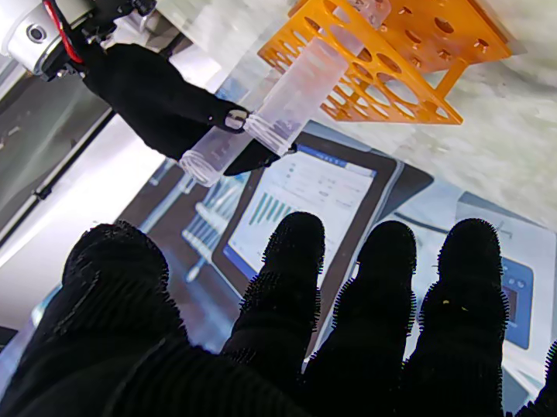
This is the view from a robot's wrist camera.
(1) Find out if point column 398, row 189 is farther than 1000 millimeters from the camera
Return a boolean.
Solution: False
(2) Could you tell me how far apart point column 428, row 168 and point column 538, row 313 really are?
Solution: They're about 232 millimeters apart.
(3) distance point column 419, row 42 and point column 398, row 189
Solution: About 454 millimeters apart.
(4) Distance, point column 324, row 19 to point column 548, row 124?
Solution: approx 163 millimeters
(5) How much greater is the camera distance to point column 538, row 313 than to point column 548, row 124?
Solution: It's 235 millimeters farther away.
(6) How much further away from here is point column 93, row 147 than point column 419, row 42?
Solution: 1206 millimeters, approximately.
